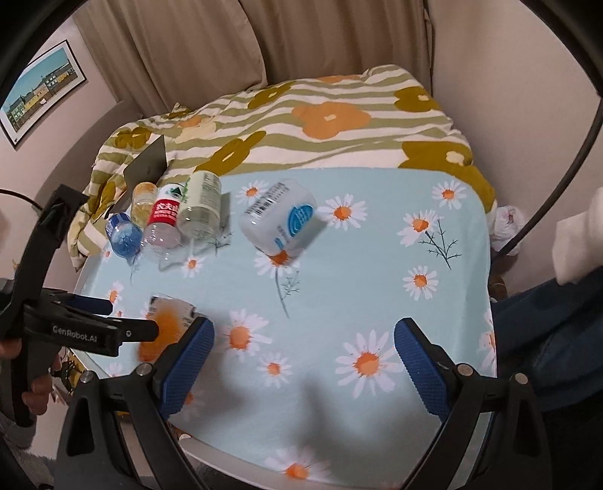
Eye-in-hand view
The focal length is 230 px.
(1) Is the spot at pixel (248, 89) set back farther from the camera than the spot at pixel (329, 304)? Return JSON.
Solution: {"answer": true}
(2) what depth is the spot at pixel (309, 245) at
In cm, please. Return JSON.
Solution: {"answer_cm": 27.4}
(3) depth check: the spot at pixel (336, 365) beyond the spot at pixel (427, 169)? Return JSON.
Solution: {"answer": false}
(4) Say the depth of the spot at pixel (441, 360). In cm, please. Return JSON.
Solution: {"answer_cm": 7.3}
